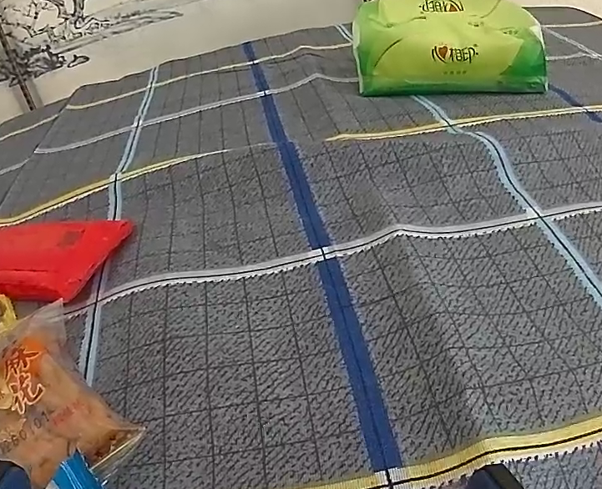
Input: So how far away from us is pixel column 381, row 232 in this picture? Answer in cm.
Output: The camera is 22.6 centimeters from pixel column 381, row 232.
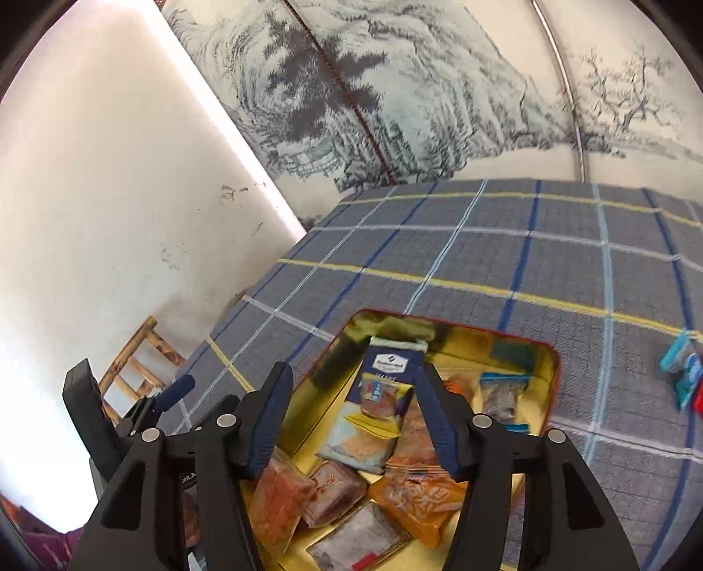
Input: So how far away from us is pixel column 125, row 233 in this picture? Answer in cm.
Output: The camera is 66.8 centimeters from pixel column 125, row 233.
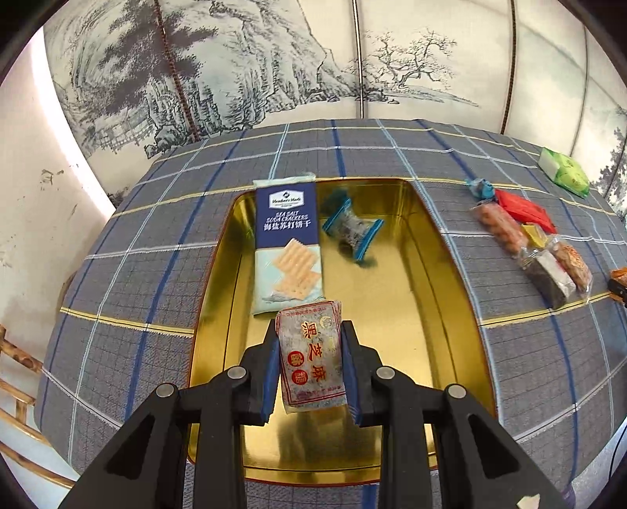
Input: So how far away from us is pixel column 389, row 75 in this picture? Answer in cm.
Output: The camera is 48.1 centimeters from pixel column 389, row 75.
